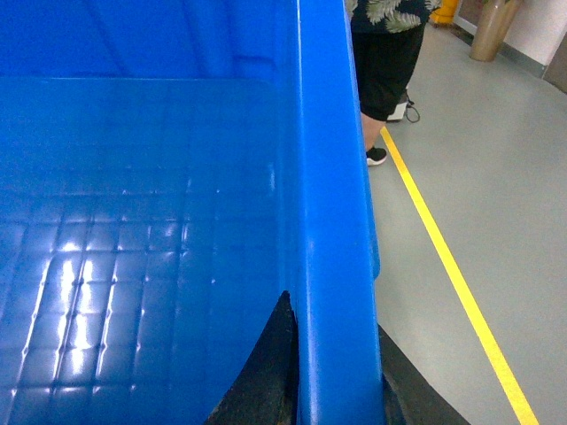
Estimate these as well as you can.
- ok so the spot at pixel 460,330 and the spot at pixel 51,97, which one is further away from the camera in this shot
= spot at pixel 460,330
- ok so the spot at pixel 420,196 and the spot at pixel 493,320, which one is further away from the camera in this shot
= spot at pixel 420,196
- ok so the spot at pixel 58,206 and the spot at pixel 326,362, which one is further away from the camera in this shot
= spot at pixel 58,206
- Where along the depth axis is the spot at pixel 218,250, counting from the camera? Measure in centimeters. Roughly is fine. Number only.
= 24
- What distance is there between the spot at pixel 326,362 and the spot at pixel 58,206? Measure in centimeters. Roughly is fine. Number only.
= 25
